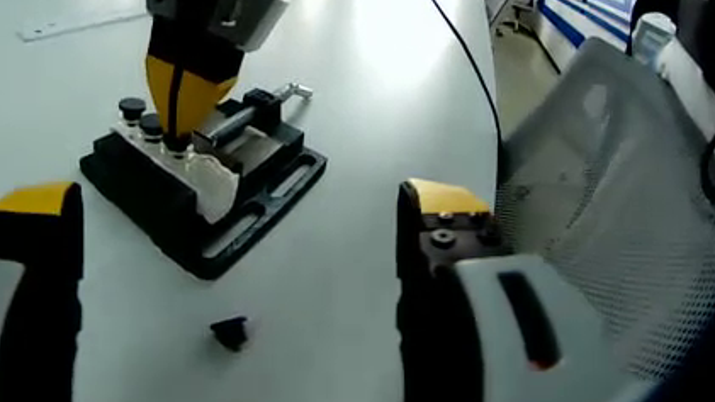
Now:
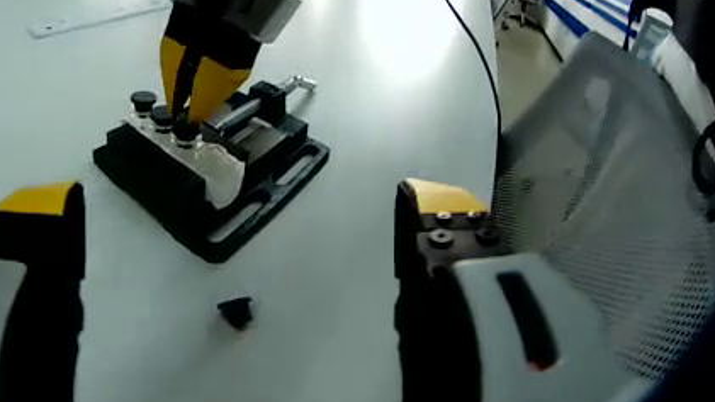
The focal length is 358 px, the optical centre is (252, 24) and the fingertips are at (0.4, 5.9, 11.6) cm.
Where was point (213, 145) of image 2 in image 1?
[205, 155]
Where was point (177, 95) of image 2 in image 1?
[170, 102]
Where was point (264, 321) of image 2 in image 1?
[260, 340]
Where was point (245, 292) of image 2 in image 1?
[239, 311]
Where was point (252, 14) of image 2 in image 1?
[234, 21]
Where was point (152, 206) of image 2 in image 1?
[141, 220]
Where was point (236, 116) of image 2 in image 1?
[230, 124]
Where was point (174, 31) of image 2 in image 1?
[155, 39]
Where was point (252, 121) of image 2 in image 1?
[246, 130]
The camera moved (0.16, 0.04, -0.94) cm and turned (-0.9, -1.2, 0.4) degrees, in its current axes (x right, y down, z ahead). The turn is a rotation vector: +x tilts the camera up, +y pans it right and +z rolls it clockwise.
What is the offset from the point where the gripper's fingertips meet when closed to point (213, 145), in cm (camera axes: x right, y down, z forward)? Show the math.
Same point in image 1: (205, 155)
Lens distortion: small
With the camera's turn undone = (205, 155) rotated by (0.9, 1.2, -0.4) degrees = (214, 149)
Shift in y = 149 - 145 = 4 px, too small to triangulate
Depth ~ 21.6 cm
Right of the camera ~ -2.5 cm
Down from the camera ~ 7.6 cm
From the fingertips = (right, down, depth) - fingertips = (-2.5, 7.6, 21.6) - (0.4, 5.9, 11.6) = (-2.9, 1.7, 10.0) cm
Between the fingers? no
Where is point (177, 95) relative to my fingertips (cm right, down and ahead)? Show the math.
Same point in image 1: (170, 102)
Lens distortion: small
With the camera's turn undone = (170, 102) rotated by (0.9, 1.2, -0.4) degrees = (179, 96)
Shift in x = 179 - 177 = 2 px, too small to triangulate
Depth ~ 22.3 cm
Right of the camera ~ -4.8 cm
Down from the camera ~ 4.6 cm
From the fingertips = (right, down, depth) - fingertips = (-4.8, 4.6, 22.3) - (0.4, 5.9, 11.6) = (-5.2, -1.3, 10.7) cm
Between the fingers? no
